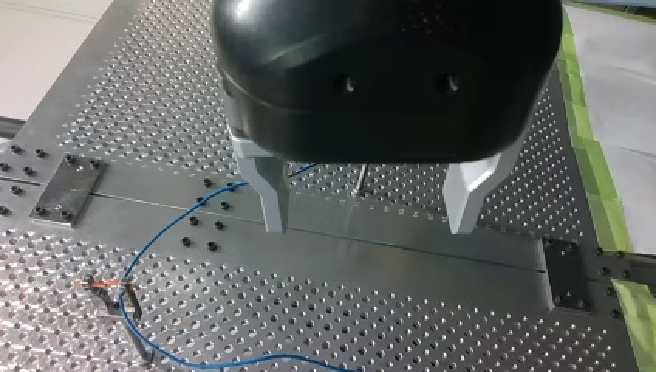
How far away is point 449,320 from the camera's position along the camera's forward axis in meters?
0.543

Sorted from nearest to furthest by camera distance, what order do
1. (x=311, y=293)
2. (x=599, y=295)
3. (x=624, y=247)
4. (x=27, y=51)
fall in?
(x=311, y=293), (x=599, y=295), (x=624, y=247), (x=27, y=51)

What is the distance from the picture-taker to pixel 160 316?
19.63 inches

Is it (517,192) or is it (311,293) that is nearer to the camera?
(311,293)

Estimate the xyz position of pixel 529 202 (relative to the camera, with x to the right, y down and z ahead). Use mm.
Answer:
(278, 2, 667)

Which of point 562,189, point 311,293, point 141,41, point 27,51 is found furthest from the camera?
point 27,51

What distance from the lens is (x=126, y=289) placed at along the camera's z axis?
0.348 m

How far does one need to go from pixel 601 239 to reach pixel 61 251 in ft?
2.229

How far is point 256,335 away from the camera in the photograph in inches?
19.72

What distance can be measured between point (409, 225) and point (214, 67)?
395 millimetres

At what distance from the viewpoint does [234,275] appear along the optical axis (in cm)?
53.8

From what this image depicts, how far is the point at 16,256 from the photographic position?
51.5 cm

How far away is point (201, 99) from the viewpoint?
2.282ft

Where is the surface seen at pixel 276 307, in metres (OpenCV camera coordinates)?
(-0.064, 0.119, 0.522)

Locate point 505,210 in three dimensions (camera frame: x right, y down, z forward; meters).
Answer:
(0.238, 0.013, 0.653)

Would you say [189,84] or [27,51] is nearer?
[189,84]

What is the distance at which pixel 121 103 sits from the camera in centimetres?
66.9

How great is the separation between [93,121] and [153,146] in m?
0.093

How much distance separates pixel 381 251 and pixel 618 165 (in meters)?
0.432

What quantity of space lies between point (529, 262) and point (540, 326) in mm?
85

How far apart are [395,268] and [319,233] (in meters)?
0.103

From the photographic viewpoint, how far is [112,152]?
61.6 cm

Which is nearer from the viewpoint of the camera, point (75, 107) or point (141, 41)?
point (75, 107)
